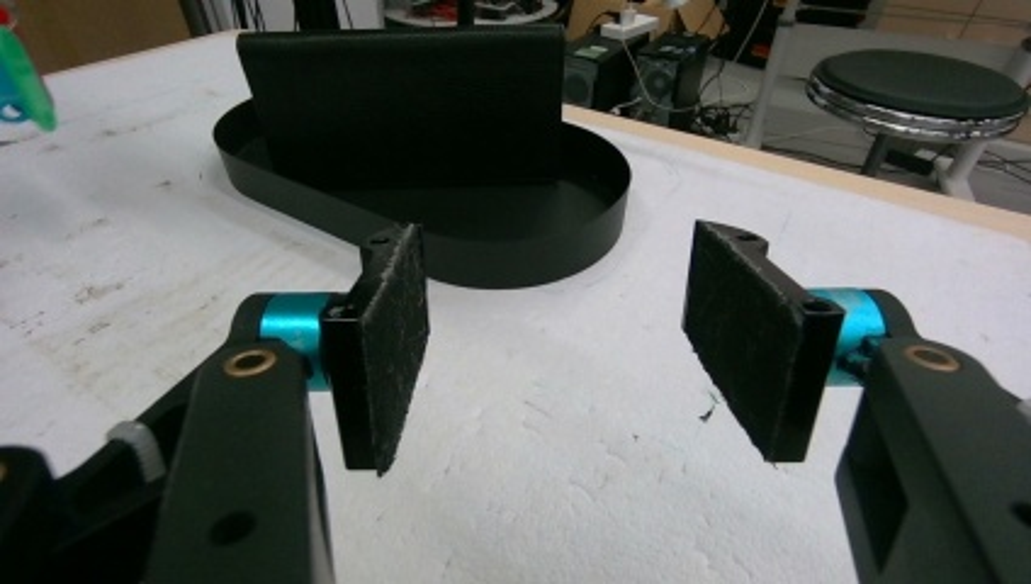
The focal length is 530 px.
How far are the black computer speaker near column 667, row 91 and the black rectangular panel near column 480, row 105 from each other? 1.457 meters.
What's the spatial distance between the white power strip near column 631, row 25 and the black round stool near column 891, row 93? 0.995 meters.
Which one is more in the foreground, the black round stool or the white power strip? The black round stool.
